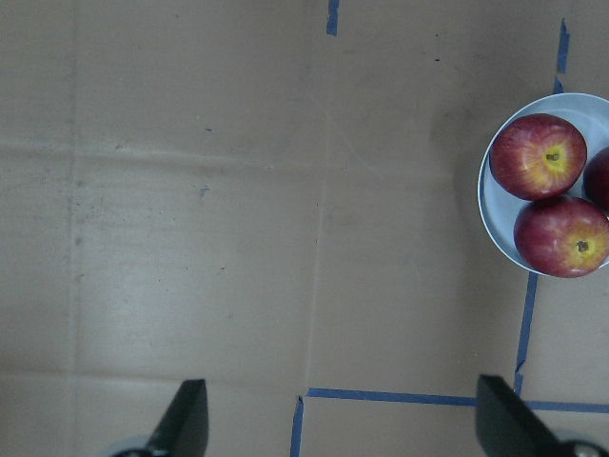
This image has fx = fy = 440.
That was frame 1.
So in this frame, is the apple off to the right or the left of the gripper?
Right
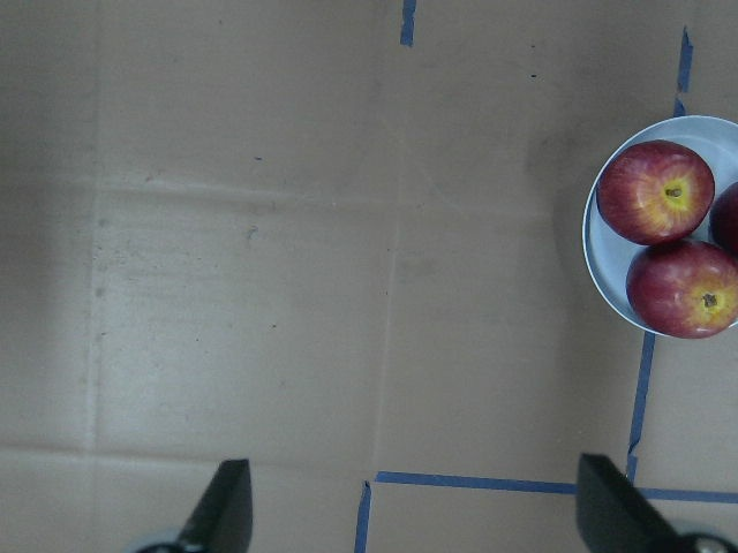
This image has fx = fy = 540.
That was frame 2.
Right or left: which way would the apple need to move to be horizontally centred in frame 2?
Left
